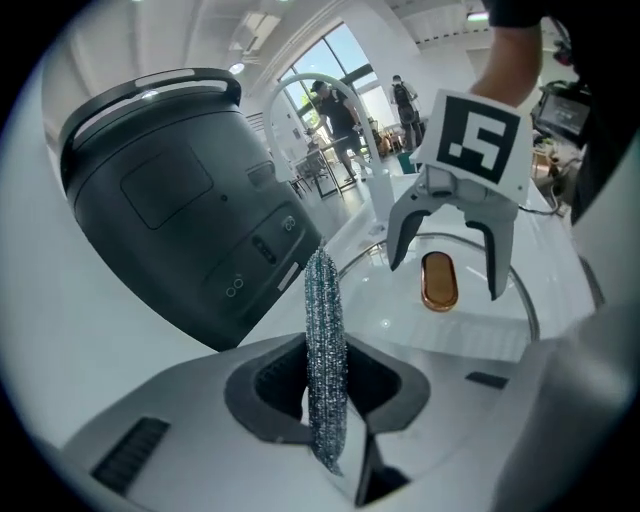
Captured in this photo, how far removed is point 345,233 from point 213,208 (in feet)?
0.97

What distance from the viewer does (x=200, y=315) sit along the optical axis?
0.25 meters

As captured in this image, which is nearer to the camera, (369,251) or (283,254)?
(369,251)

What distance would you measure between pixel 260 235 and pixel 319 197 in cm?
264.2

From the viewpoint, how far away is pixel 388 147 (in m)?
3.10

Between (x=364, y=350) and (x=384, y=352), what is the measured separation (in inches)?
0.43

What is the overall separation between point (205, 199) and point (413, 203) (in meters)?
0.36

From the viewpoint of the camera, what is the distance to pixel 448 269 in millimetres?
129

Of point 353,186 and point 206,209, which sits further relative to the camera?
point 353,186

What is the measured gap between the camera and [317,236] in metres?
0.54

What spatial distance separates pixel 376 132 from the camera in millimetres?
3107

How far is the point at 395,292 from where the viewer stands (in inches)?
9.26

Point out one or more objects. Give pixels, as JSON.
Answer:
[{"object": "big dark grey appliance", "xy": [171, 200]}]

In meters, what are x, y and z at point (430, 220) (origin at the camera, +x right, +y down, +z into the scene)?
(0.257, -0.084, 0.310)

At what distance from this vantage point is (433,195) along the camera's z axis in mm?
111

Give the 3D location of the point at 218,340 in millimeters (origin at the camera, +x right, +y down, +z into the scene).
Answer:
(-234, 191, 270)

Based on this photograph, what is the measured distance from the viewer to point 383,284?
25.0 cm

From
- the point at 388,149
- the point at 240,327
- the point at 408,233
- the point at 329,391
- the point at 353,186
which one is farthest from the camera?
the point at 388,149
